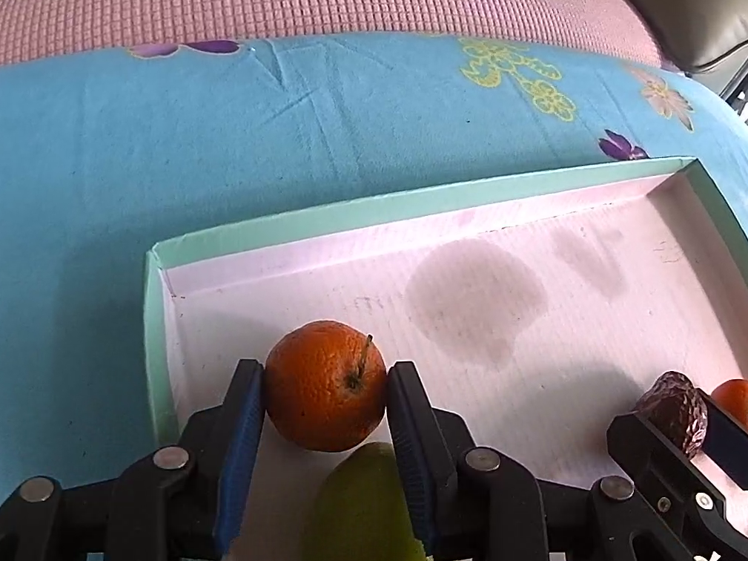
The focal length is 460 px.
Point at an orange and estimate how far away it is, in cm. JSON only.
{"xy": [326, 374], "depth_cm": 10.8}
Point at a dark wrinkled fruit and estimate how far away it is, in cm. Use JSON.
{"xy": [672, 404], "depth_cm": 11.3}
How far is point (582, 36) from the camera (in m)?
0.32
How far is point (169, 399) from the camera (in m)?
0.11
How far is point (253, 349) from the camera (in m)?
0.14
